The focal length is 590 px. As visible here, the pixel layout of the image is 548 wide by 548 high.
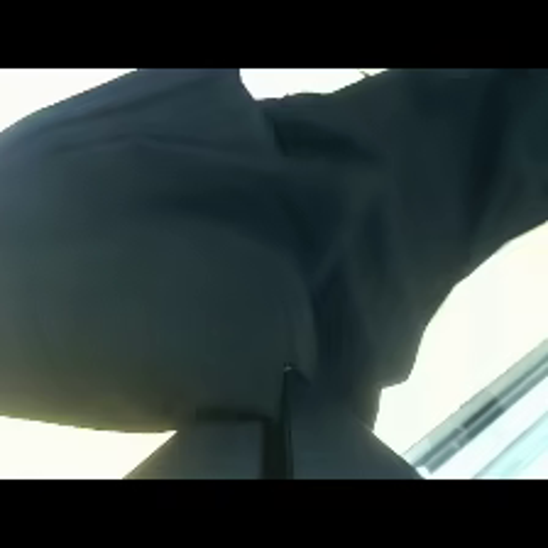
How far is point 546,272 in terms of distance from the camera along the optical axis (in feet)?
1.765

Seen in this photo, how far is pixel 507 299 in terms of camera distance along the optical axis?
521 millimetres

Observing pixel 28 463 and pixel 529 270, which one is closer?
pixel 28 463

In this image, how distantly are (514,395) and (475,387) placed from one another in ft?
0.133

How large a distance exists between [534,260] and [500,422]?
5.93 inches

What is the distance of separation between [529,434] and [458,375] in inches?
3.34

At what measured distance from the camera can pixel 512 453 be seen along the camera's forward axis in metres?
0.499

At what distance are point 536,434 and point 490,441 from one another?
49 millimetres

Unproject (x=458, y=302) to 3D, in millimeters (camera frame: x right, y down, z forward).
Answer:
(174, 16, 505)

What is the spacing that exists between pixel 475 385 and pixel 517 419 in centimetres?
5.0

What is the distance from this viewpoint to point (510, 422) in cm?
50.3

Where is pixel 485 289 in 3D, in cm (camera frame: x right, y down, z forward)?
(20.2, 0.6, 51.5)

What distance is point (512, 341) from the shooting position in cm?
51.7

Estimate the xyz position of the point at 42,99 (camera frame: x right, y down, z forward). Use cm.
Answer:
(-14.8, -12.9, 40.9)

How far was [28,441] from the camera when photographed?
37.6 centimetres

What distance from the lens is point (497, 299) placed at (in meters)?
0.518

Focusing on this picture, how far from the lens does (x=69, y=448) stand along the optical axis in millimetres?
383

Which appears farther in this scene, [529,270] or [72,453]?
[529,270]

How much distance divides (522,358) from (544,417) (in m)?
0.054

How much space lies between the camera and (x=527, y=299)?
0.528 m
